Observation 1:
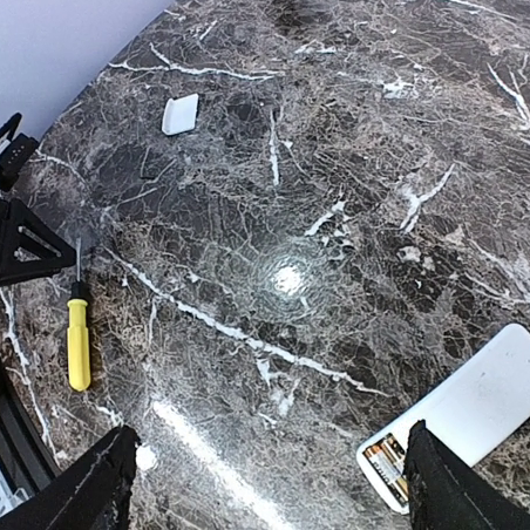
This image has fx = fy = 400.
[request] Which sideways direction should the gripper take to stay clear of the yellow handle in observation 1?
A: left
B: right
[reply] B
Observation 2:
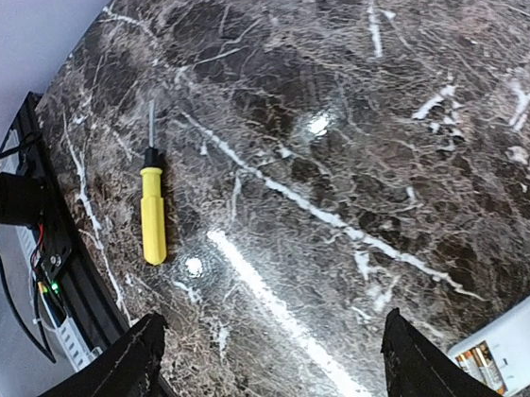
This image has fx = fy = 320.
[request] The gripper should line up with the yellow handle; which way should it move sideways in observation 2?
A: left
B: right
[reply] A
